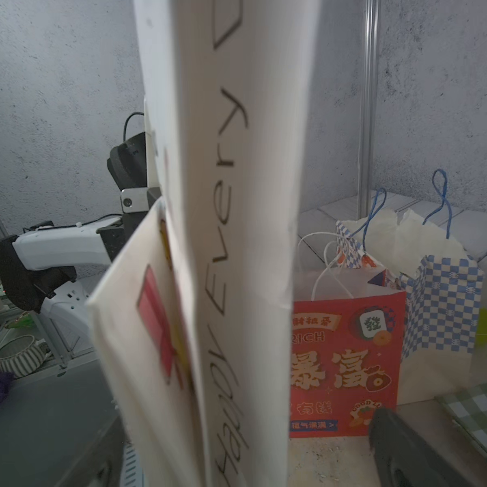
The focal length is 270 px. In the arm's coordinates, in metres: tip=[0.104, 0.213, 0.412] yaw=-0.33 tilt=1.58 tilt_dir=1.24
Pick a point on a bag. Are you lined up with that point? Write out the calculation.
Bag: pixel (424, 259)
Spot straight below the gripper: below the picture
Gap right in the picture: about 0.256 m
Gap up in the picture: about 0.330 m
Picture right, in the arm's axes = (cos(yaw), sin(yaw)) = (cos(-0.33), sin(-0.33)) = (0.946, -0.324)
Picture up, in the arm's axes = (-sin(yaw), cos(yaw)) = (0.324, 0.946)
Move = gap right * picture right + gap up * picture up = 0.256 * (0.946, -0.324) + 0.330 * (0.324, 0.946) = (0.349, 0.229) m
New position = tip + move = (0.104, 0.213) + (0.349, 0.229) = (0.453, 0.442) m
Distance to move = sqrt(0.349^2 + 0.229^2) = 0.417 m
Lined up (within 0.02 m)? 0.417 >= 0.02, so no
